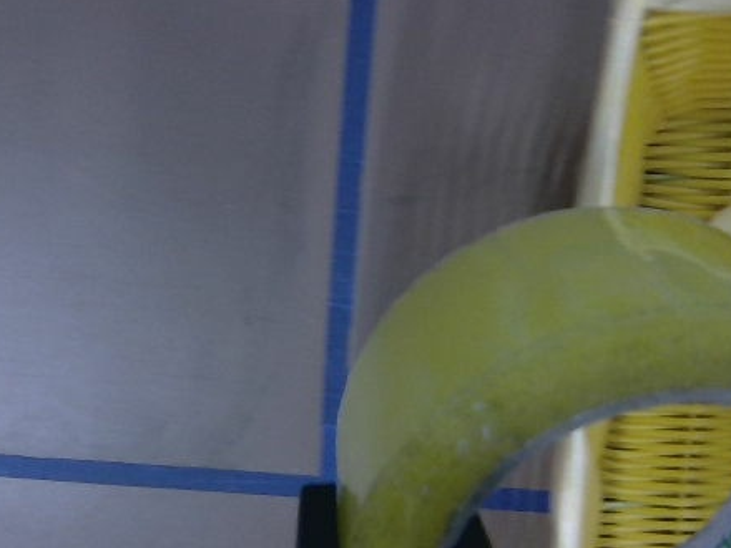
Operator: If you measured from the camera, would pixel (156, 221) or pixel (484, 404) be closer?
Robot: pixel (484, 404)
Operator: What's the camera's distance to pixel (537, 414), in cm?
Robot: 11.3
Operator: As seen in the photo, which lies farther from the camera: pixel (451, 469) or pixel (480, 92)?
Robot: pixel (480, 92)
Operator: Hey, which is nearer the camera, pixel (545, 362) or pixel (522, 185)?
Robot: pixel (545, 362)
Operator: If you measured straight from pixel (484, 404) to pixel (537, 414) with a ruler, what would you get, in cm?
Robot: 0.8
